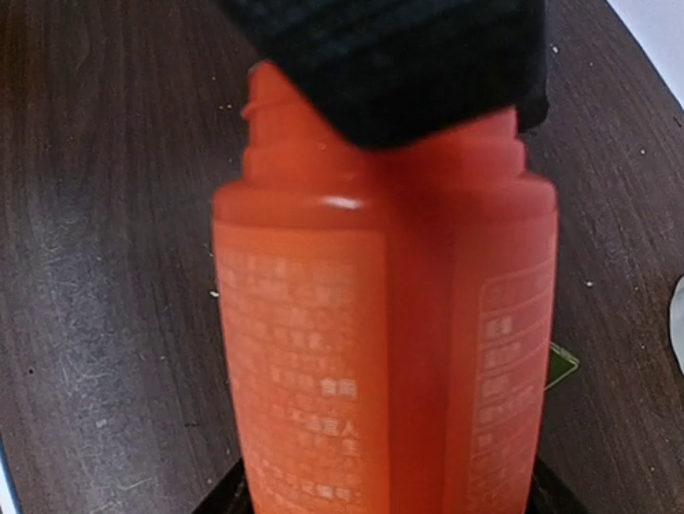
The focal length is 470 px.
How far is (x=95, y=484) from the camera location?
0.214m

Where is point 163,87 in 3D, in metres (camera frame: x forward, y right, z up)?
(0.302, -0.130, 0.119)

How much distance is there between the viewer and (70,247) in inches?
9.99

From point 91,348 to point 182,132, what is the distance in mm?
151

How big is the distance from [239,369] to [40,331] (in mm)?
238

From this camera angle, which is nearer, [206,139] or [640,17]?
[206,139]

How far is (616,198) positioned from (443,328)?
0.387 meters

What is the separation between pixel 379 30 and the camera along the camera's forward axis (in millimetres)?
31

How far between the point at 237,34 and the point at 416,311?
0.345 meters

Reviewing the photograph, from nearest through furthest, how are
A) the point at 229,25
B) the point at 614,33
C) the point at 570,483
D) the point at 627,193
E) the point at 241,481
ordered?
the point at 241,481, the point at 570,483, the point at 229,25, the point at 627,193, the point at 614,33

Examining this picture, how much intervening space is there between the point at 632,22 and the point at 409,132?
65.8cm

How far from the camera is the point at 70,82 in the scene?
288mm

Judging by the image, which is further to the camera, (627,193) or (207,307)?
(627,193)

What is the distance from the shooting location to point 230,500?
0.251 ft

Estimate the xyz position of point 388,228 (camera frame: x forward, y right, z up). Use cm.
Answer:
(4.9, 0.5, 0.3)

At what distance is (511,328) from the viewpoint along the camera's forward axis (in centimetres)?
5.3

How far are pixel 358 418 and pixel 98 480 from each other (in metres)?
0.238

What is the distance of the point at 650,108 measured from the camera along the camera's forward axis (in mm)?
417

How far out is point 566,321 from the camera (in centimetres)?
30.5

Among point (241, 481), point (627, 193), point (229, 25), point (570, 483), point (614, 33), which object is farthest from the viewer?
point (614, 33)

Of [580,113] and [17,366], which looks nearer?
[17,366]

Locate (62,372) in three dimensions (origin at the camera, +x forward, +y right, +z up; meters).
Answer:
(0.230, -0.161, -0.067)

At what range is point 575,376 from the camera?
29.2cm
